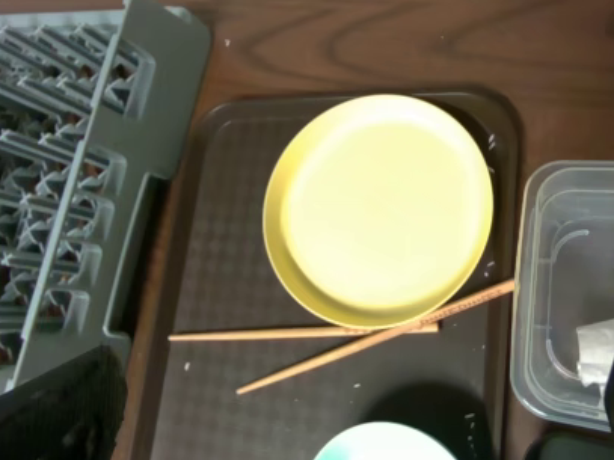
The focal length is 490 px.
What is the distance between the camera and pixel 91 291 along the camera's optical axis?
432 millimetres

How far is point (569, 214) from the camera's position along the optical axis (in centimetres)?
32.2

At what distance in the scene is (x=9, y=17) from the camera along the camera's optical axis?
1.992 ft

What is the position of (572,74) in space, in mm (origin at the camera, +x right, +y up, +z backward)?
(201, 118, -346)

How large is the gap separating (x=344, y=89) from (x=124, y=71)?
7.67 inches

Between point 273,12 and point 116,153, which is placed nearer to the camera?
point 116,153

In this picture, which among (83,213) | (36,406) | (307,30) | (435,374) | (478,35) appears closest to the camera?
(36,406)

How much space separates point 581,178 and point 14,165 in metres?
0.573

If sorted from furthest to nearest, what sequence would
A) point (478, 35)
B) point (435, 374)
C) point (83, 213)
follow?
point (83, 213) > point (478, 35) > point (435, 374)

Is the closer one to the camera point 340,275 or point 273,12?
point 340,275

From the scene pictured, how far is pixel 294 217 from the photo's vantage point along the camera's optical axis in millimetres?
420

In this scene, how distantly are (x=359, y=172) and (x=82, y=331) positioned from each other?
0.870 feet

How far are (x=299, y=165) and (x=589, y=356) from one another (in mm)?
260

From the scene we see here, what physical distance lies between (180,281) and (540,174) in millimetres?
326

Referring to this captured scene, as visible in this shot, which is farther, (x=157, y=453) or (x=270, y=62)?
(x=270, y=62)

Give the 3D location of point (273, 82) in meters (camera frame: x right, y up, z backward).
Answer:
(-0.030, 0.140, -0.464)

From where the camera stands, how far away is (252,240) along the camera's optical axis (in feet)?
1.438

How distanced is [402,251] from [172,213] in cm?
22.9

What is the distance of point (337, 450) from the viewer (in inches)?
12.94

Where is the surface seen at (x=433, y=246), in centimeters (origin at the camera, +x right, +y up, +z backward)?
(9.7, -1.3, -36.5)

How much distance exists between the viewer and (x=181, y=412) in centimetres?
43.5

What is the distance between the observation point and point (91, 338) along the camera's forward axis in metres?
0.437

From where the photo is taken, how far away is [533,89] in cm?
35.8
